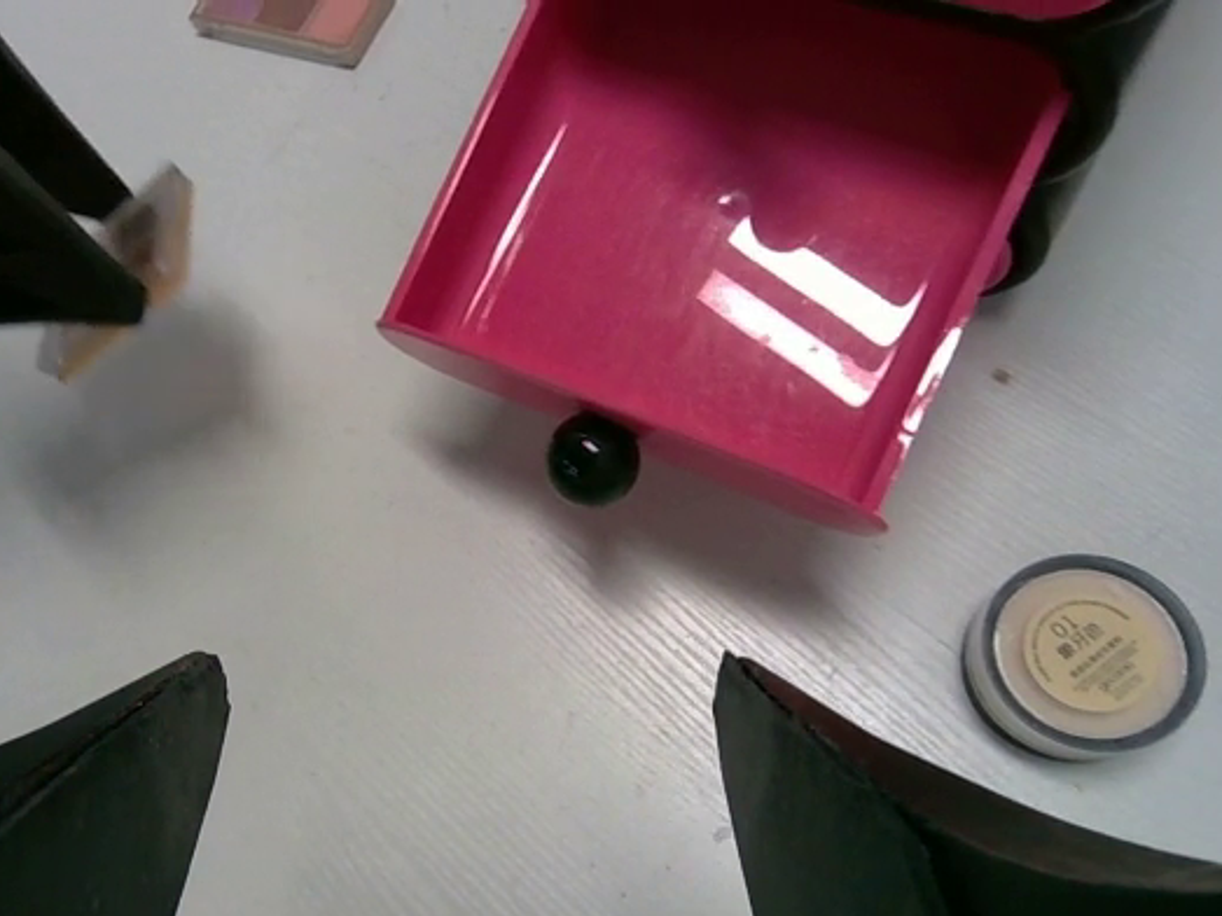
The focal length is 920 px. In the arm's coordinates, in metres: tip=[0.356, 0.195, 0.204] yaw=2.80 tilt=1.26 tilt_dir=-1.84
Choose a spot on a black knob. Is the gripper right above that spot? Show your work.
Black knob: at (592, 454)
Spot straight below the gripper: (603, 808)
Error right in the picture: about 0.009 m
Error up in the picture: about 0.098 m
Picture right, in the arm's axes = (cos(yaw), sin(yaw)) = (cos(2.80), sin(2.80)) = (-0.942, 0.335)
Picture up, in the arm's axes = (-sin(yaw), cos(yaw)) = (-0.335, -0.942)
Move = error right * picture right + error up * picture up = 0.009 * (-0.942, 0.335) + 0.098 * (-0.335, -0.942) = (-0.041, -0.089) m
New position = tip + move = (0.356, 0.195) + (-0.041, -0.089) = (0.315, 0.106) m
Distance to move = sqrt((-0.041)^2 + (-0.089)^2) = 0.098 m
Lined up (within 0.02 m)? 0.098 >= 0.02, so no
